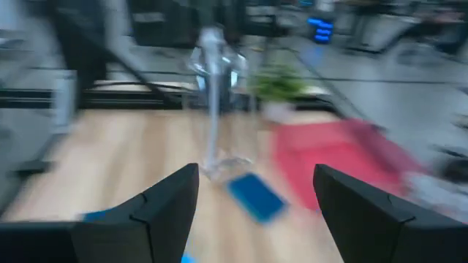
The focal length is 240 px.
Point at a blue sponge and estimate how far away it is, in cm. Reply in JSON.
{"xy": [257, 198], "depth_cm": 44.1}
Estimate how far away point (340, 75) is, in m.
3.583
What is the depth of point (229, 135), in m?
0.622
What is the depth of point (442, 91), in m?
3.374
